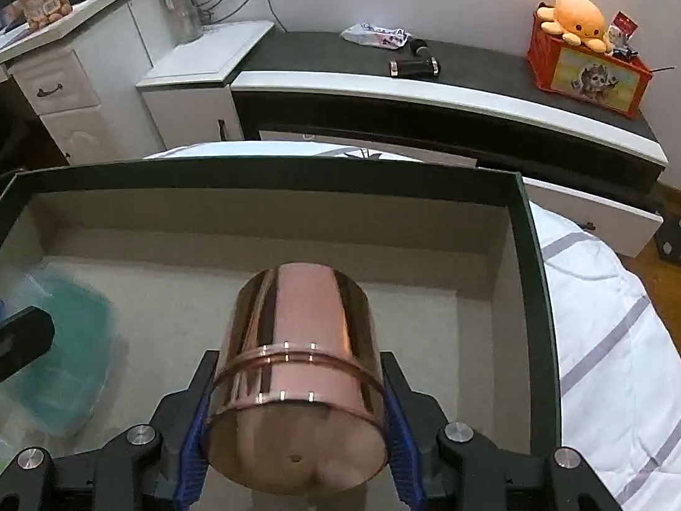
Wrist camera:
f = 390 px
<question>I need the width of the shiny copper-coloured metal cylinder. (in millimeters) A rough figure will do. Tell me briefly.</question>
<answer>Looks like 41 mm.</answer>
